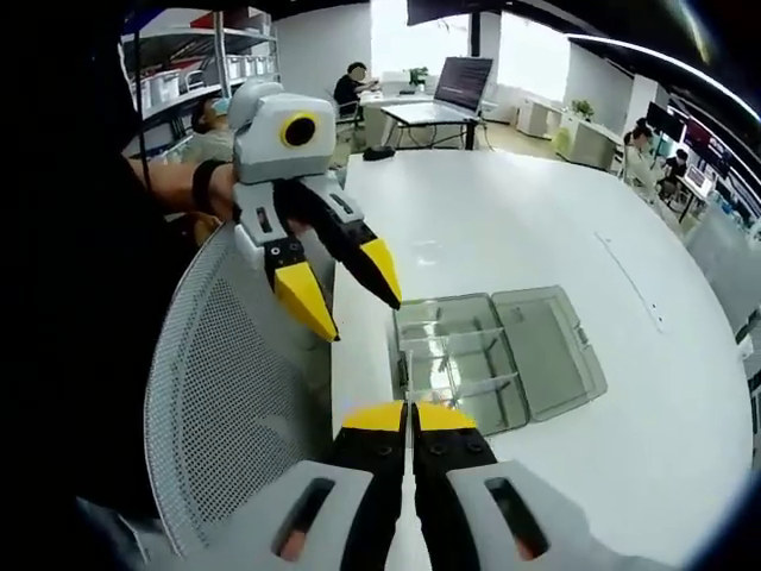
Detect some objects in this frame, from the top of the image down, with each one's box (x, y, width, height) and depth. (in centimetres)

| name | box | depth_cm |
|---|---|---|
| laptop | [384, 57, 109, 68] | 70.7 |
| gray mesh chair | [326, 90, 38, 62] | 382.0 |
| white desk | [359, 92, 137, 56] | 207.6 |
| white desk | [516, 98, 46, 41] | 313.0 |
| black computer mouse | [363, 146, 33, 16] | 66.4 |

